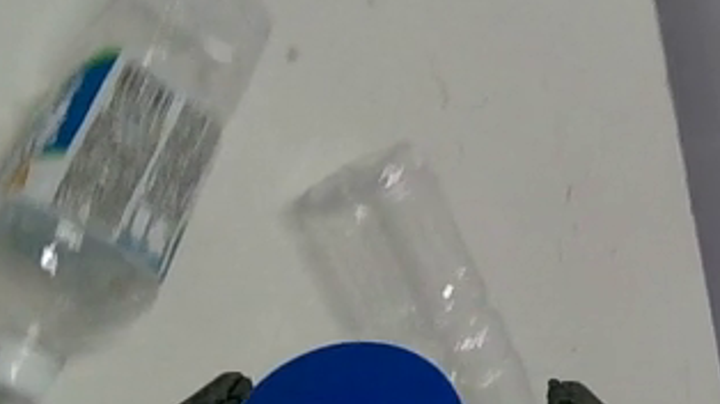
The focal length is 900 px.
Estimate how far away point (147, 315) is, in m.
0.395
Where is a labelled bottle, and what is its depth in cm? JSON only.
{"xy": [76, 230], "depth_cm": 31.3}
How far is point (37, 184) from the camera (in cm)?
31.1
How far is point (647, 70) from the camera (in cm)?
72.2
